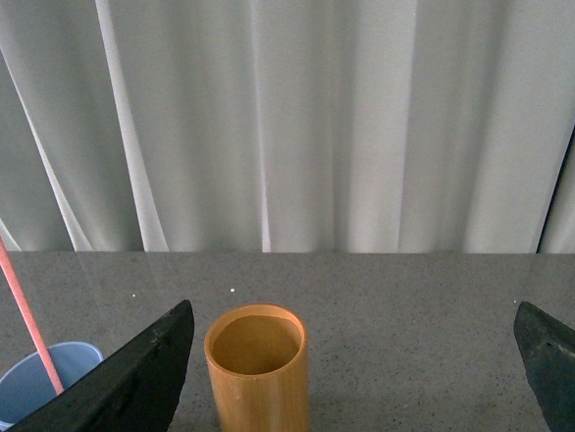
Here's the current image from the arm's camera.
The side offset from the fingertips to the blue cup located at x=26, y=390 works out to 246 mm left.
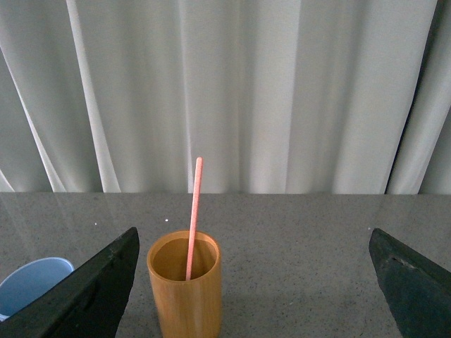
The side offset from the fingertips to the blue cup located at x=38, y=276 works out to 231 mm left.
